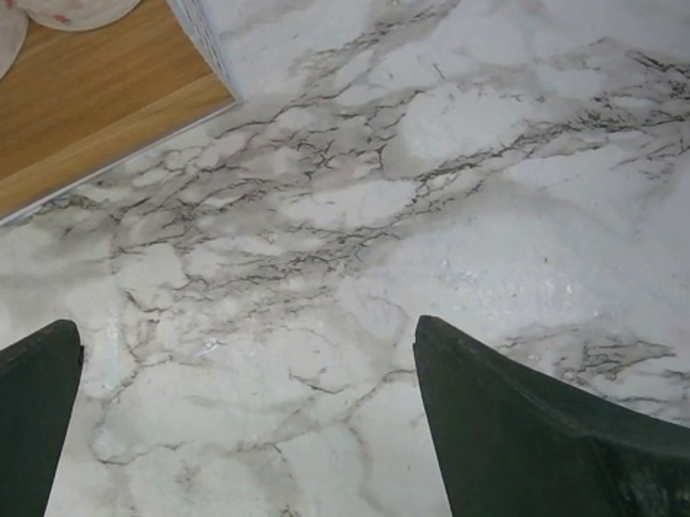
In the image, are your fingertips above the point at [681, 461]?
yes
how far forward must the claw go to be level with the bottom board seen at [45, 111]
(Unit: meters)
0.229 meters
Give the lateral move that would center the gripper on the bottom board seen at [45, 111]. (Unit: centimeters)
13.6 centimeters left
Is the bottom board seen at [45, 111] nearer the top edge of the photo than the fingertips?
yes
